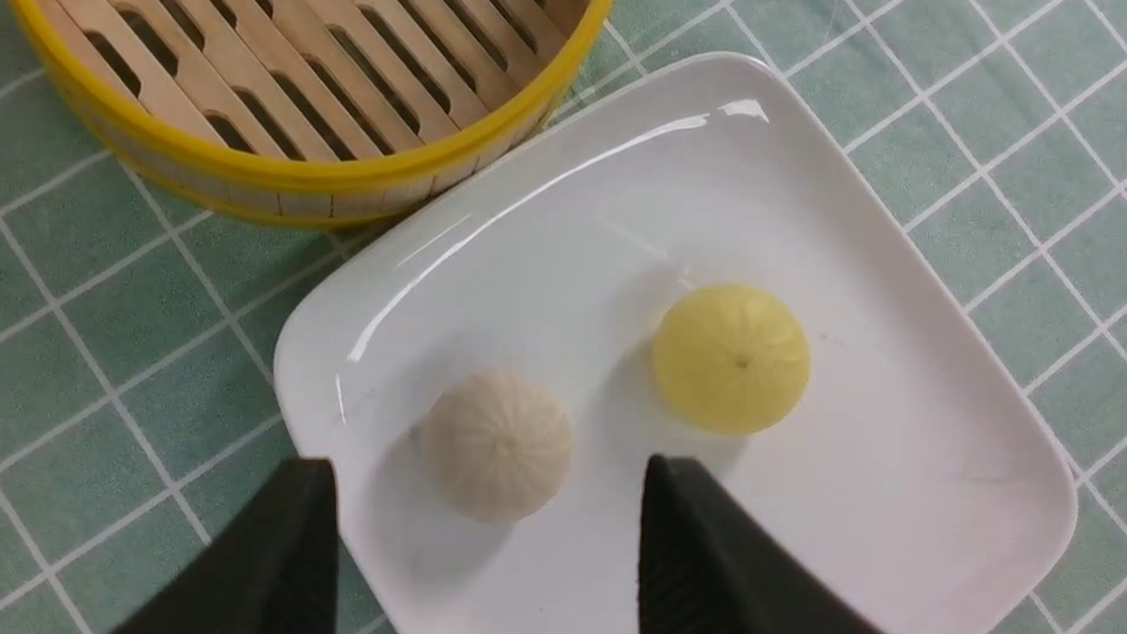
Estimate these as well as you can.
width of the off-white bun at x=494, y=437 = 5.0 centimeters
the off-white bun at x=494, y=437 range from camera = 35.6 centimeters
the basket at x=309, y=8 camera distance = 40.2 centimeters
